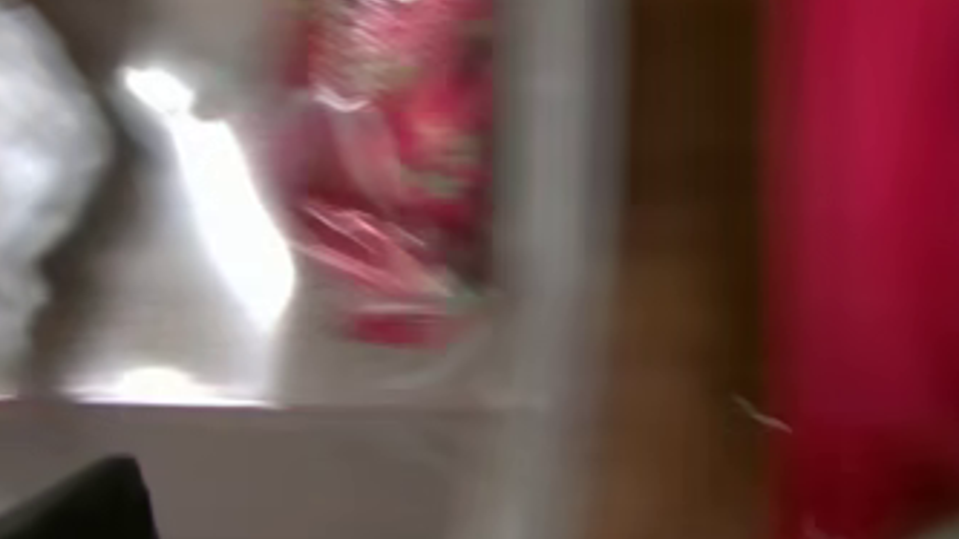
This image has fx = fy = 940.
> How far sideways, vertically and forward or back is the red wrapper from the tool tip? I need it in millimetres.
left: 43 millimeters, up: 0 millimeters and forward: 127 millimeters
